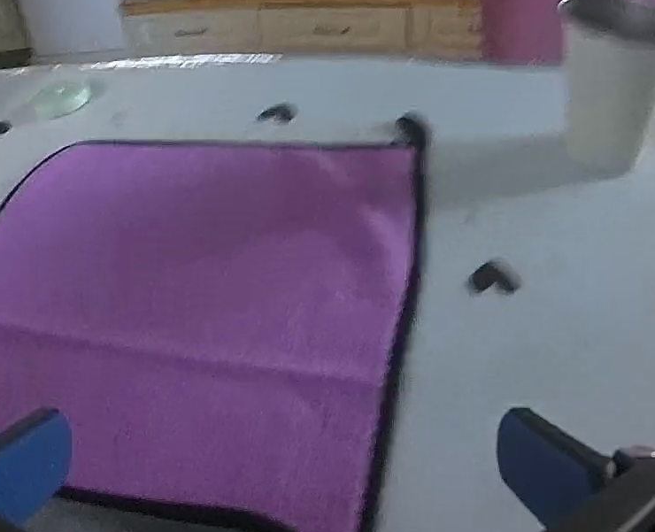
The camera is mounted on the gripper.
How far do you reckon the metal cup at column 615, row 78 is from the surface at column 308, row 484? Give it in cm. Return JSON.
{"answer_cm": 28.4}
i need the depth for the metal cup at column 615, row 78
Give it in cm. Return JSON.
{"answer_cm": 35.5}
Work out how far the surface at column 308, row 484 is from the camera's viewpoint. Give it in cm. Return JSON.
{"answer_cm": 26.8}
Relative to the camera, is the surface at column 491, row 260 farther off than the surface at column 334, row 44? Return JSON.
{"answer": false}
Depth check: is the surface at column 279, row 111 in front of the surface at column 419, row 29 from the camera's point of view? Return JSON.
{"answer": true}
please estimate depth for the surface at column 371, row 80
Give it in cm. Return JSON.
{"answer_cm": 51.8}
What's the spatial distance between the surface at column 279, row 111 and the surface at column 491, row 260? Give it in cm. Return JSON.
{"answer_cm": 21.8}
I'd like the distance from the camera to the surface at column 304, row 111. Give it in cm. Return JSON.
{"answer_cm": 49.1}
